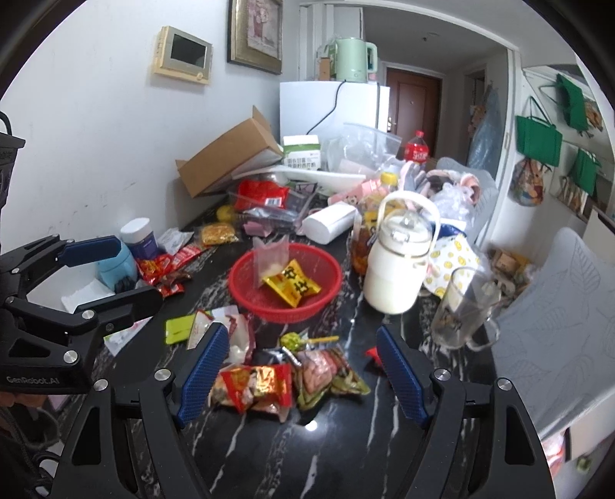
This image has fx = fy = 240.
Q: I want to know how far the white jug at 398,265 is from the camera.
A) 52 cm B) 31 cm
A: B
Q: I want to know how far pixel 424,106 is from the camera.
A) 561 cm B) 270 cm
A: B
Q: I want to know how far the pink-green packet at 327,374 is from the camera.
A) 24 cm B) 51 cm
A: A
Q: I want to know how far the yellow snack packet at 292,286 is from the camera.
A) 38 cm B) 19 cm C) 9 cm
A: A
Q: I want to know how far the lollipop at 292,341 is from the camera.
A) 28 cm B) 8 cm C) 15 cm
A: A
